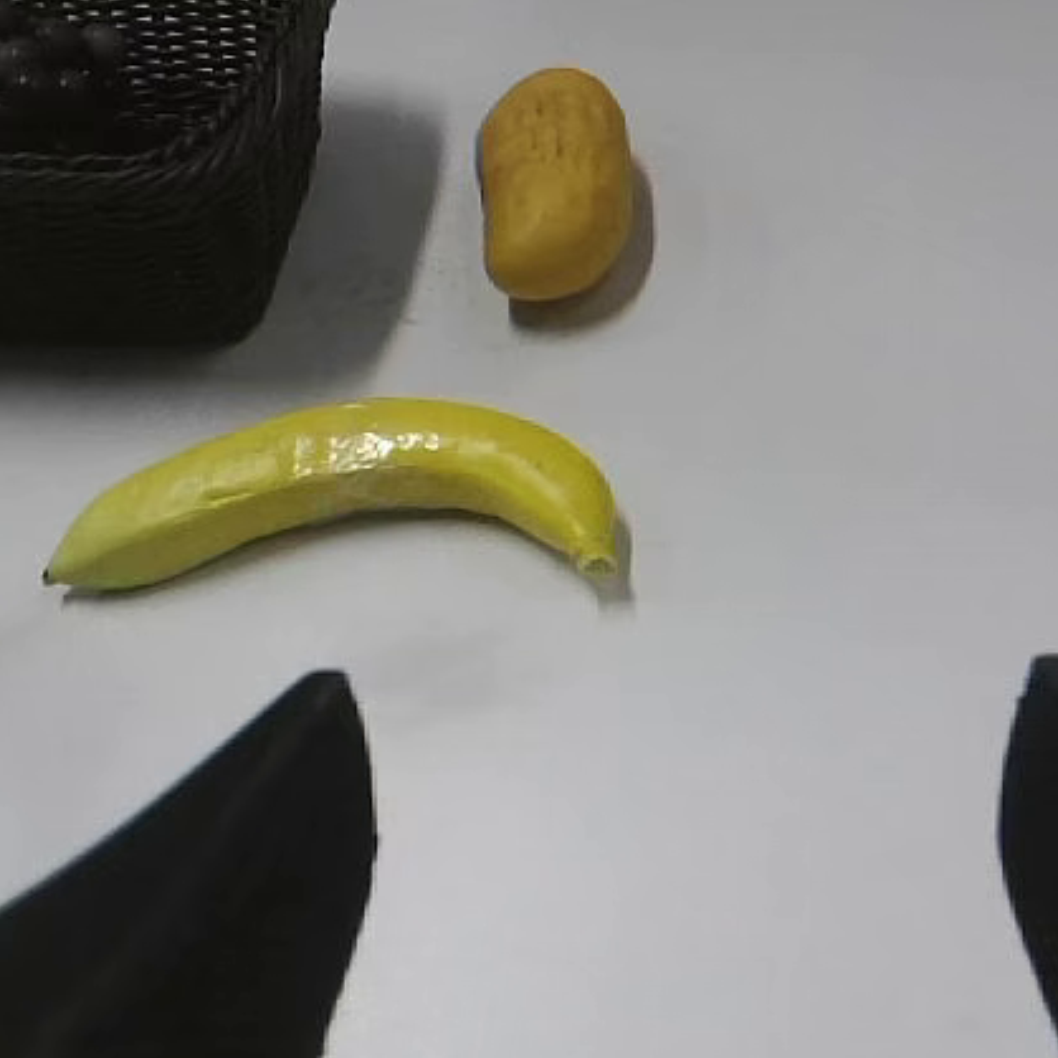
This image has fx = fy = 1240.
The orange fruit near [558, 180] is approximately 2.4in in width.
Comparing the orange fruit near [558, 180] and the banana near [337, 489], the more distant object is the orange fruit.
